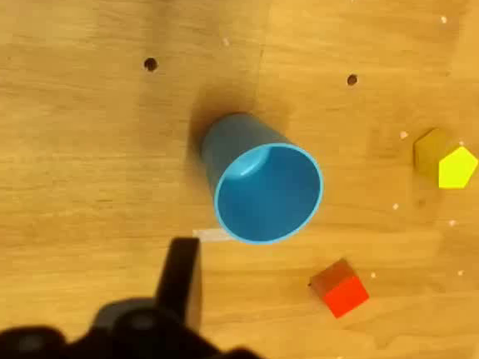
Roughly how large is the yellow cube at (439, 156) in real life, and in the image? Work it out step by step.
Physical span ≈ 5.5 cm
Edges: (417, 140), (469, 179)
Span in pixels = √((469 - 417)² + (179 - 140)²) = 65 px
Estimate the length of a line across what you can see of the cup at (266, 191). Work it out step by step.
Physical span ≈ 9.7 cm
Edges: (201, 148), (309, 220)
Span in pixels = √((309 - 201)² + (220 - 148)²) = 130 px
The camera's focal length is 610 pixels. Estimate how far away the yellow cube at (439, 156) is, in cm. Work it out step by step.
Distance = focal length · physical span / span in pixels = 610 · 5.5 / 65 = 51.6 cm
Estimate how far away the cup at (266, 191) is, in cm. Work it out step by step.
Distance = focal length · physical span / span in pixels = 610 · 9.7 / 130 = 45.5 cm
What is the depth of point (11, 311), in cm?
48.6
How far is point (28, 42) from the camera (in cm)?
39.8
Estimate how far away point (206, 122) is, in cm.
46.3
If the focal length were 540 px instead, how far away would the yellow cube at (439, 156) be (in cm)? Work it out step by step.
Distance = focal length · physical span / span in pixels = 540 · 5.5 / 65 = 45.7 cm
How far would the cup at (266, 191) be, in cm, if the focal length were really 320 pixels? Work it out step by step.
Distance = focal length · physical span / span in pixels = 320 · 9.7 / 130 = 23.9 cm
